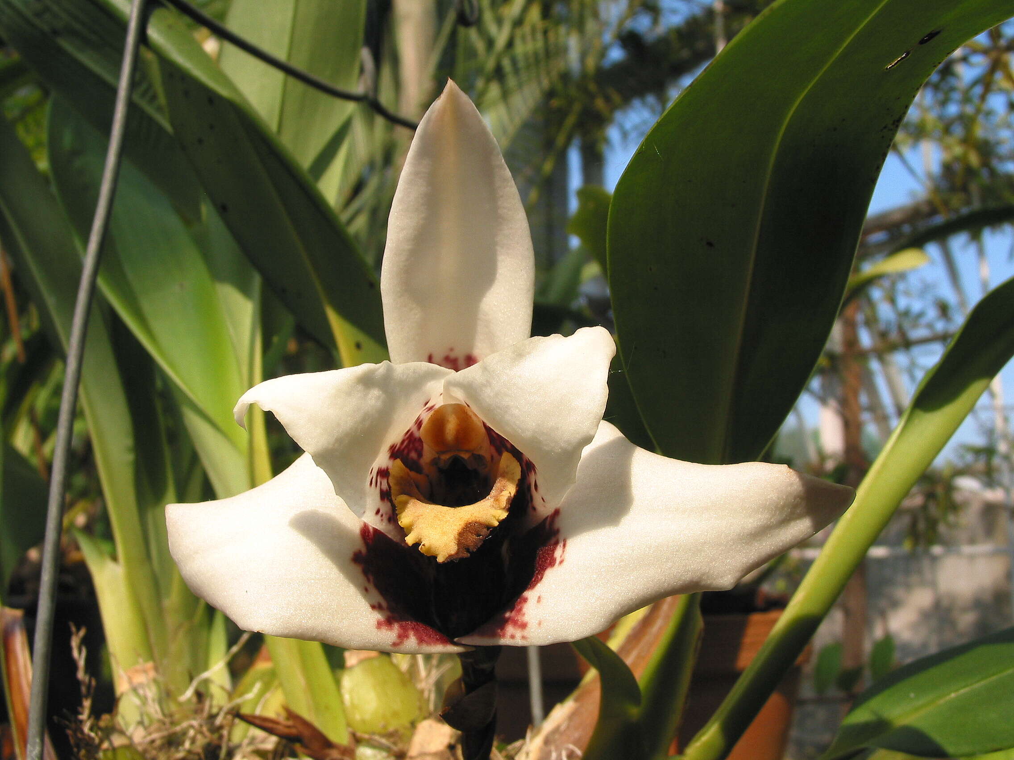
Input: How far does the camera sit from the orchid petal at (656, 537) in millimetres?
Output: 183 millimeters or so.
Input: Find the depth of the yellow callus on lip. Report lengths in millimetres.
Output: About 187 millimeters from the camera.
Input: What is the real-world size of the upright white sepal at its longest in millimetres?
Output: It's about 65 millimeters long.
Input: Across, is the yellow callus on lip bigger than 35 millimeters?
Output: No.
Input: Looking at this photo, what's the depth of the upright white sepal in millimetres?
Output: Around 219 millimeters.
Input: What distance is there between the orchid petal at (656, 537) and the yellow callus on lip at (450, 520) in millimetres?
Output: Roughly 41 millimeters in a straight line.
Input: Is the upright white sepal's width under 50 millimeters?
Output: Yes.
Input: From this photo, how wide is the orchid petal at (656, 537) in millimetres?
Output: Just about 35 millimeters.
